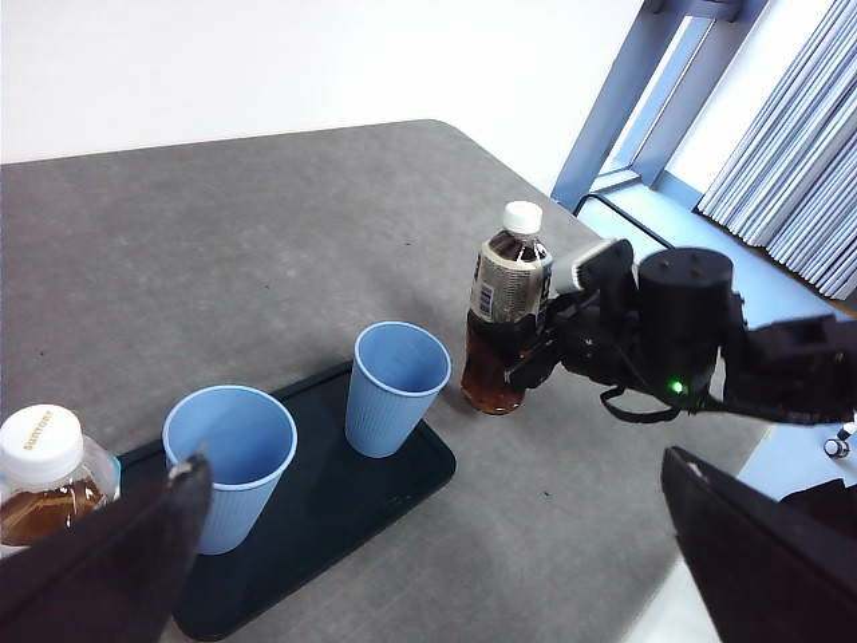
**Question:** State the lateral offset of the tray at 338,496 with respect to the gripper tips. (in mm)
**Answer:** Something like 87mm to the left.

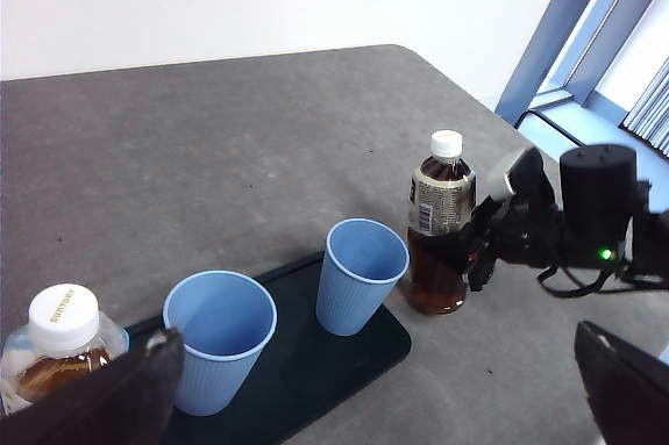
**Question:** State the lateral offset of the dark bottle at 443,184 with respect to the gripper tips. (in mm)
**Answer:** Something like 61mm to the right.

